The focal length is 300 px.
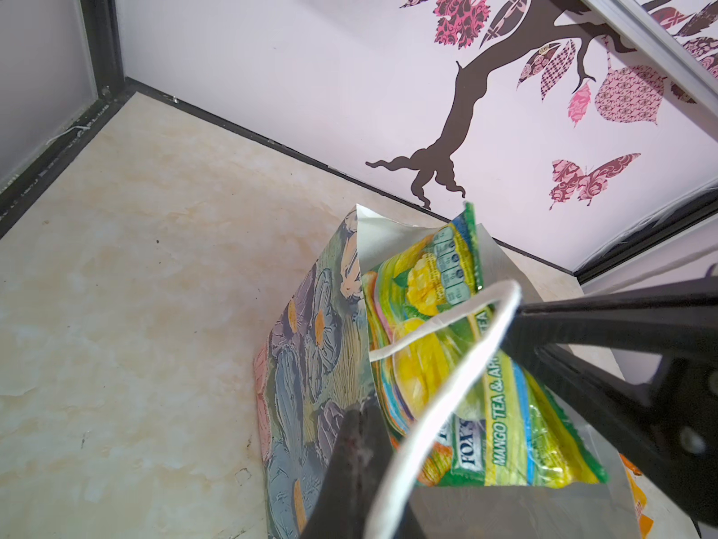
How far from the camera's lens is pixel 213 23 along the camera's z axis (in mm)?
444

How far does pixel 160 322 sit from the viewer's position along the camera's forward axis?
1.110 ft

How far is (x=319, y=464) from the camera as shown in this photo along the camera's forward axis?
17.8cm

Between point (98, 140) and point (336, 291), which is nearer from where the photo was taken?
point (336, 291)

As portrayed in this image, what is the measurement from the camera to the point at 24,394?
266mm

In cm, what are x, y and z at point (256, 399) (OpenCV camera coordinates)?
(-11.6, 13.7, 34.6)

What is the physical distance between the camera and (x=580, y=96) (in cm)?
53.9

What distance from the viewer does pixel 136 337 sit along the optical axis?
32.2 centimetres

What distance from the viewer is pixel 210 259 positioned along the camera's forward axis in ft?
1.31

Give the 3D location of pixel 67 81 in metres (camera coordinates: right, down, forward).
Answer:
(-0.420, -0.253, 0.422)

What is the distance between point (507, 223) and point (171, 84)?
2.566 feet

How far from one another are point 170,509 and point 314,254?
0.32 m

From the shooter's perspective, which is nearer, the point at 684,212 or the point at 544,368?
the point at 544,368

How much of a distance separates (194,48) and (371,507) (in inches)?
24.11

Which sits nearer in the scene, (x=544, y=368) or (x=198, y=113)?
(x=544, y=368)

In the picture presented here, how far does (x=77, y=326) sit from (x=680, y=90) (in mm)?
958

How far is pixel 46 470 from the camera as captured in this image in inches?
9.92

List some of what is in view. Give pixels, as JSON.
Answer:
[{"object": "green-yellow snack pouch", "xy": [436, 349]}]
